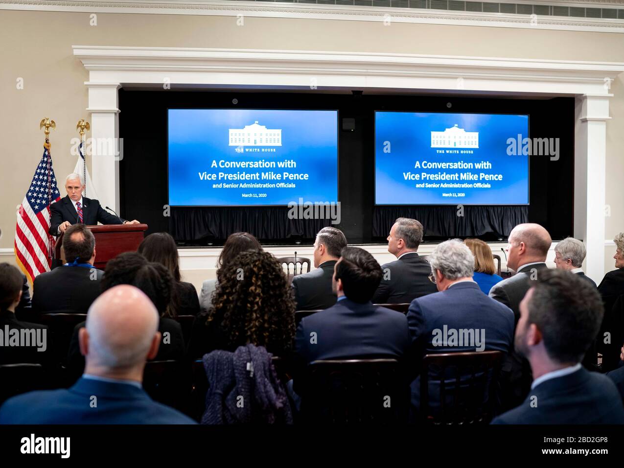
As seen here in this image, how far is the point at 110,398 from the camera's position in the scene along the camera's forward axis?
119cm

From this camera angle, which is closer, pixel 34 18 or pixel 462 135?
pixel 34 18

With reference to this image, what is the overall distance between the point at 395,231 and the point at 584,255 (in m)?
1.27

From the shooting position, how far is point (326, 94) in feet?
25.3

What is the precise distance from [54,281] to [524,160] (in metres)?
6.97

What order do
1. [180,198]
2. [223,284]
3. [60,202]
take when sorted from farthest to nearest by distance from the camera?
[180,198], [60,202], [223,284]

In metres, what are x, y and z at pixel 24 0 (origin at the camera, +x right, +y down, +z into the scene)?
(-3.40, -2.76, 6.38)

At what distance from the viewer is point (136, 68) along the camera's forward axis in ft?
21.7

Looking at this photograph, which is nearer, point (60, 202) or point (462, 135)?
point (60, 202)

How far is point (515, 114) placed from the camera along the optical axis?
7.97 m

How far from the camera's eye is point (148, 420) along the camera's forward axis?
1.19 meters

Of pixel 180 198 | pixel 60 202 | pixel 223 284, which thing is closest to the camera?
pixel 223 284

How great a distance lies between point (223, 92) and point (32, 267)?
3.50 metres

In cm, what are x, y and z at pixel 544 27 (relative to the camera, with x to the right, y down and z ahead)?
(322, -285, 740)

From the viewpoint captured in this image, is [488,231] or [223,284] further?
[488,231]

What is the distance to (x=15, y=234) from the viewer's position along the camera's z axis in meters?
6.32

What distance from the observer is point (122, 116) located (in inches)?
293

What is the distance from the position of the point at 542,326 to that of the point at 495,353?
804 millimetres

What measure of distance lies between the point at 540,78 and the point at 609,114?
4.01ft

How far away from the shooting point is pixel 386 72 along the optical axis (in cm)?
707

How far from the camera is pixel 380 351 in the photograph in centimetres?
218

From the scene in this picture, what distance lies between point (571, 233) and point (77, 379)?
763 cm
